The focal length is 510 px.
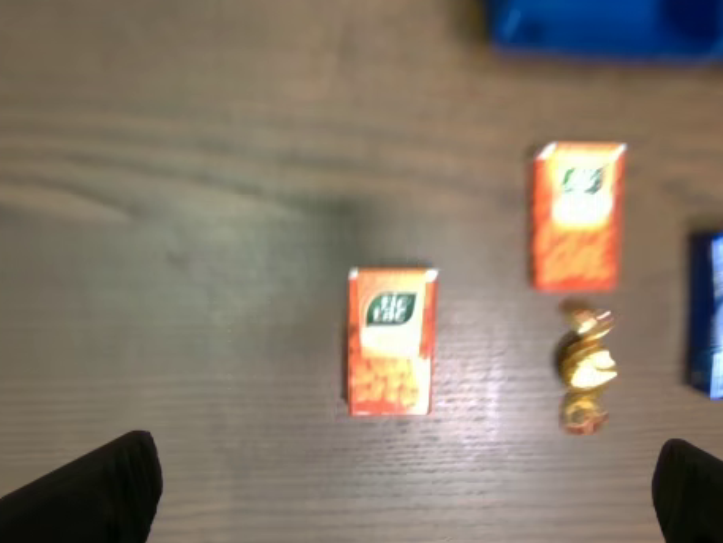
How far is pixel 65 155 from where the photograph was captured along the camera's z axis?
0.229 metres

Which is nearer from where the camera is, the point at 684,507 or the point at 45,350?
the point at 684,507

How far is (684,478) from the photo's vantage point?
7.8cm

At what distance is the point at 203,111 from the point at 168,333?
0.326ft

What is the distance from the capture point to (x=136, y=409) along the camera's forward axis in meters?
0.234

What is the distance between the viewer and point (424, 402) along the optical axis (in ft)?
0.748

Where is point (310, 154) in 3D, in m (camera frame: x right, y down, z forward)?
(-0.022, -0.053, 0.234)

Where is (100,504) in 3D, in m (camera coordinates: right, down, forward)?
(-0.043, 0.038, 0.086)

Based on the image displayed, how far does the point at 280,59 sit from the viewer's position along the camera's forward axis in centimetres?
23.2

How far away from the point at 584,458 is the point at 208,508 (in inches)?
7.12

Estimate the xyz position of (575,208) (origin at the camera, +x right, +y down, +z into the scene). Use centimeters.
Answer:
(9.7, -2.9, 22.6)

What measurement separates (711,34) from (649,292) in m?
0.115

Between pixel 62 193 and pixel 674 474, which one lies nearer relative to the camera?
pixel 674 474

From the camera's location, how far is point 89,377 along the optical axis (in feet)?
0.765

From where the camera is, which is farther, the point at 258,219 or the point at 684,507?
the point at 258,219

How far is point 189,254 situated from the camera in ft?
0.765

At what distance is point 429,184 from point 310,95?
0.067 meters

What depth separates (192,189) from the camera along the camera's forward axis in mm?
232

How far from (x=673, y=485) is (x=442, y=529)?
18.4 centimetres

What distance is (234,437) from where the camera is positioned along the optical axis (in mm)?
237

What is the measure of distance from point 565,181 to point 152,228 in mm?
185
